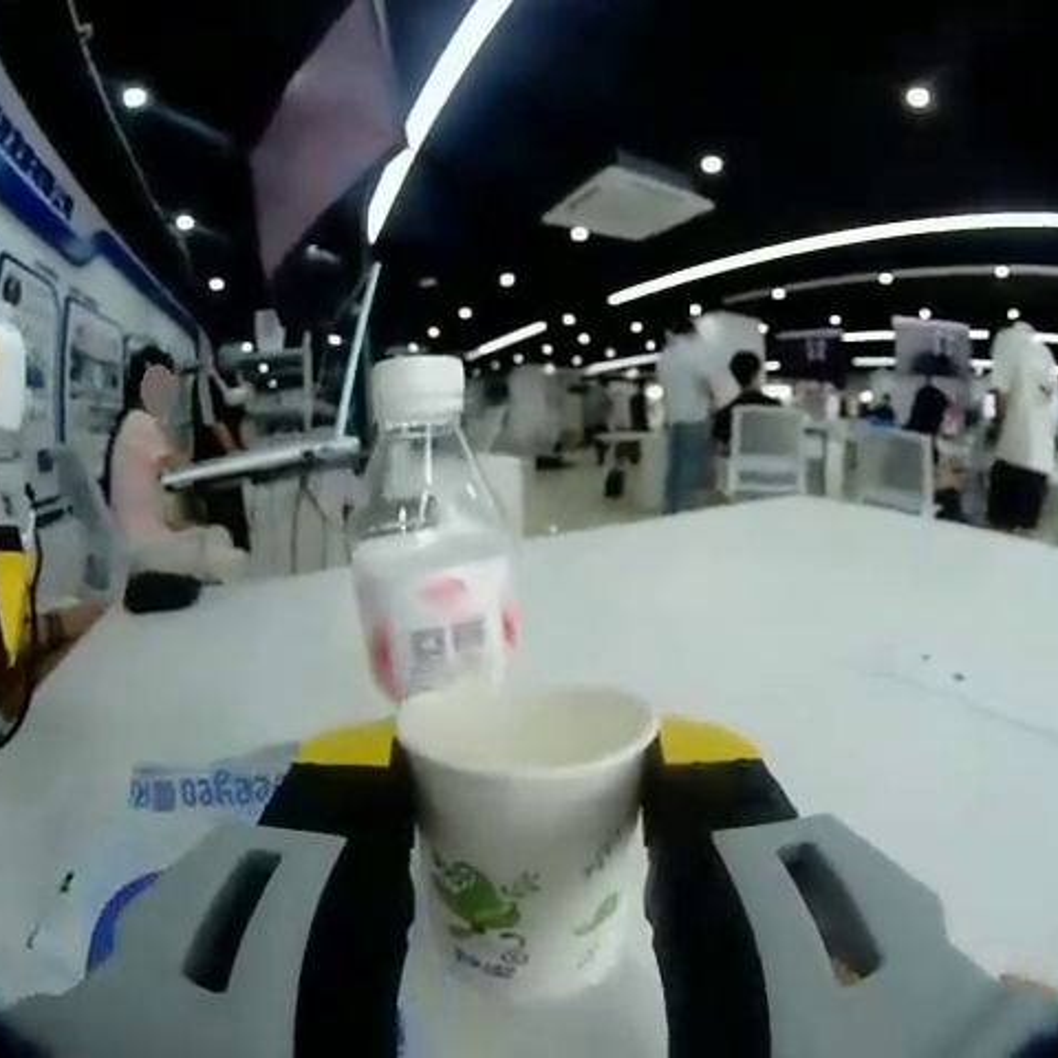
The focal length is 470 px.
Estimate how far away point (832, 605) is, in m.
0.339
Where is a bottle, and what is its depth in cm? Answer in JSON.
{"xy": [433, 541], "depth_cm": 14.3}
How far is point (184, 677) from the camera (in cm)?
25.6
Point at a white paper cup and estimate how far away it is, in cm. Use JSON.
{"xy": [530, 882], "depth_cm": 7.4}
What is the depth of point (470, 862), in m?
0.075
